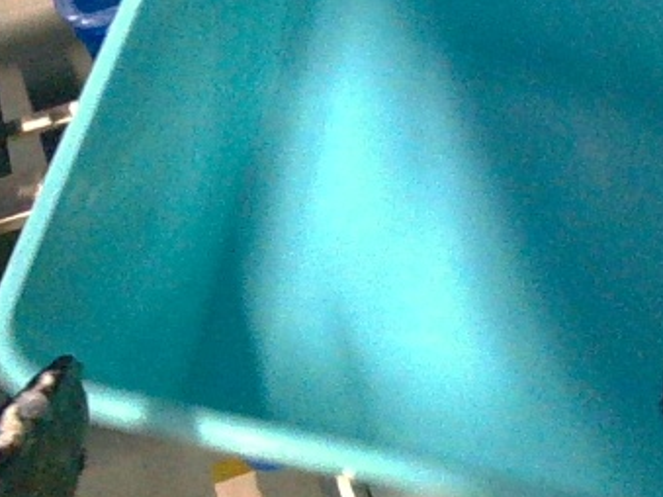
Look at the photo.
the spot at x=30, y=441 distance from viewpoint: 8 centimeters
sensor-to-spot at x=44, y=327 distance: 12 centimeters
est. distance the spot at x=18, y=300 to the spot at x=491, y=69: 17 centimeters
